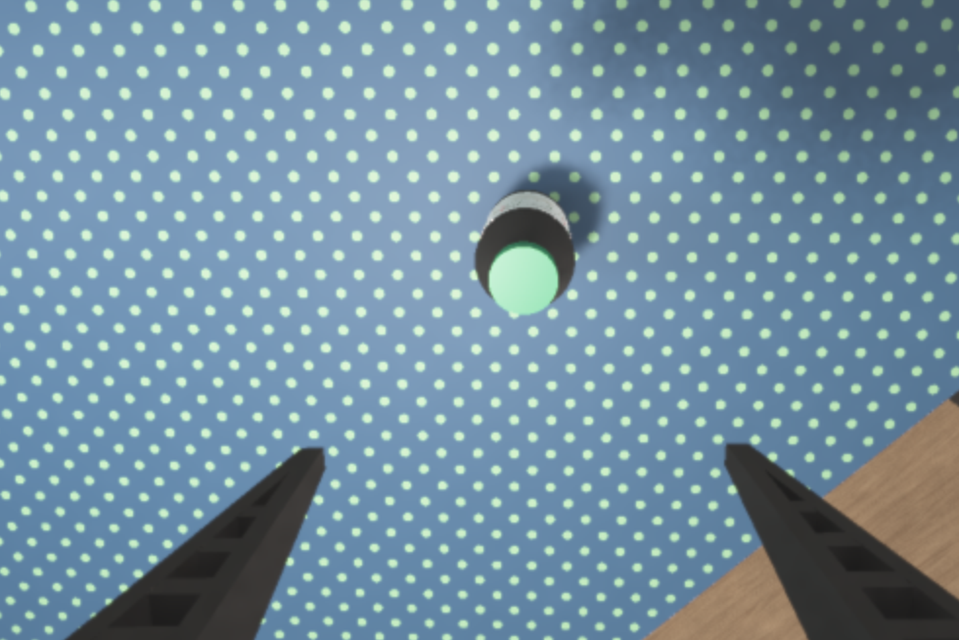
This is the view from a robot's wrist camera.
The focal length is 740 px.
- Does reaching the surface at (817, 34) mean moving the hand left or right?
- right
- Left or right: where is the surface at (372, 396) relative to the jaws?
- left
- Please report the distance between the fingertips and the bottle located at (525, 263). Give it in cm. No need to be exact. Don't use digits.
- nineteen centimetres
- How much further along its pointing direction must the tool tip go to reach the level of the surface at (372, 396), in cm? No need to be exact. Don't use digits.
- thirty-three centimetres
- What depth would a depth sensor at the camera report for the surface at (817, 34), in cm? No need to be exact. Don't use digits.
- forty-two centimetres
